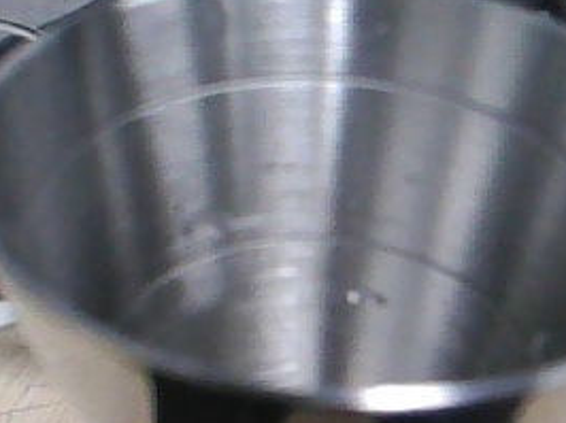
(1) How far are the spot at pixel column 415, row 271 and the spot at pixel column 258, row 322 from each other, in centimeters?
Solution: roughly 1.6 centimeters
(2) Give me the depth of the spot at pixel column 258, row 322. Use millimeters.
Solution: Close to 97 millimeters.
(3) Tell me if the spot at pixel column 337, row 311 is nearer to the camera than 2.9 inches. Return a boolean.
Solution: False
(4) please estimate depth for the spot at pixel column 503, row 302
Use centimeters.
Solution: Looks like 8.9 centimeters.
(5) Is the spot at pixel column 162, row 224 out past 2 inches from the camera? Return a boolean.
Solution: True
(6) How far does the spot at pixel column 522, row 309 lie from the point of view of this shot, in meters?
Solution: Estimated at 0.087 meters.
